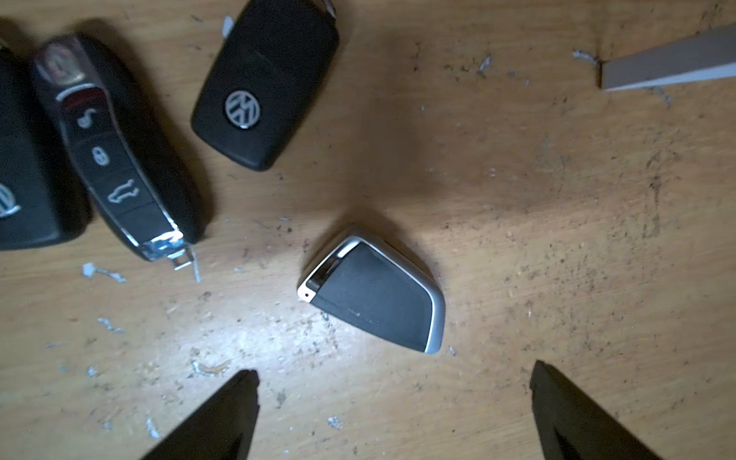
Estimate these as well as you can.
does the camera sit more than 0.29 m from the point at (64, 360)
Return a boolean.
false

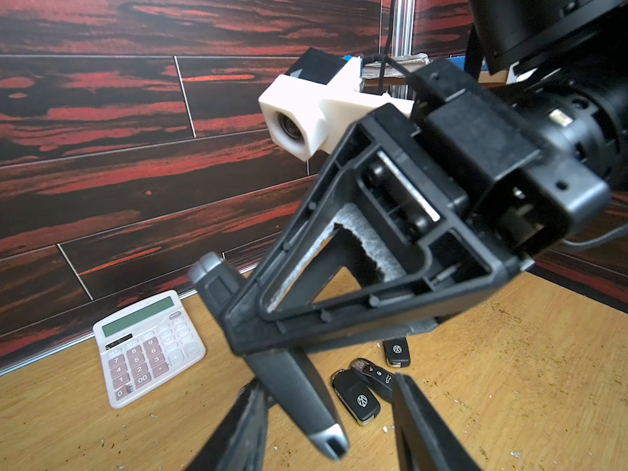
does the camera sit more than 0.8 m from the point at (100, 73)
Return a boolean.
false

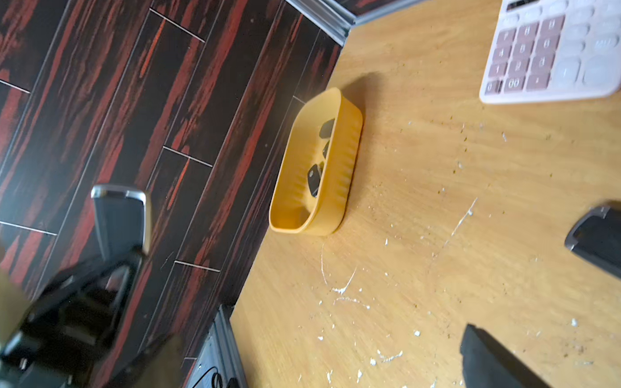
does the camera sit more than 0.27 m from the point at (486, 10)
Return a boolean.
true

